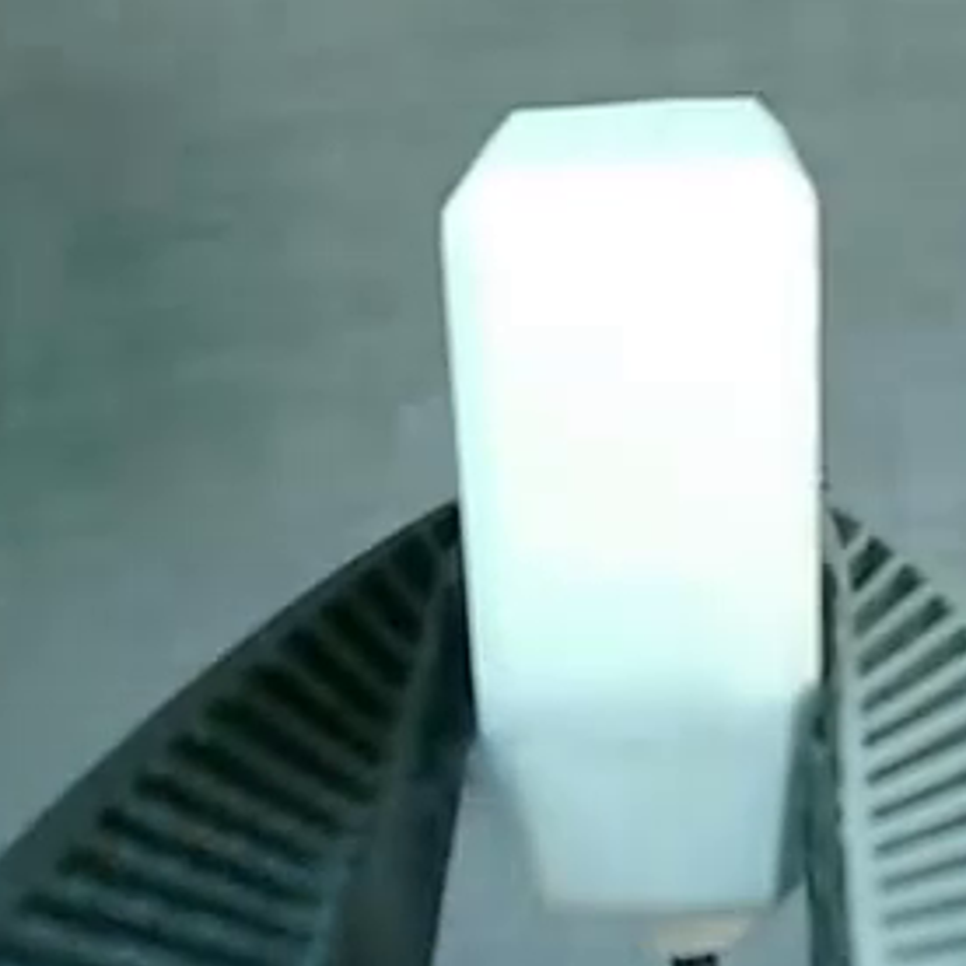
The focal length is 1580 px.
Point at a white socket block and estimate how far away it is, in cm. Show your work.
Position in the image: (628, 239)
Edges: (463, 527), (820, 523)
Apparent size = sqrt((820 - 463)^2 + (527 - 523)^2) = 357 px
Physical size: about 2.4 cm
Distance = focal length * physical size / apparent size = 1580 * 2.4 / 357 = 10.6 cm
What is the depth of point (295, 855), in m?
0.09
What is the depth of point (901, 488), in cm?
23.0
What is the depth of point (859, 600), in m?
0.11
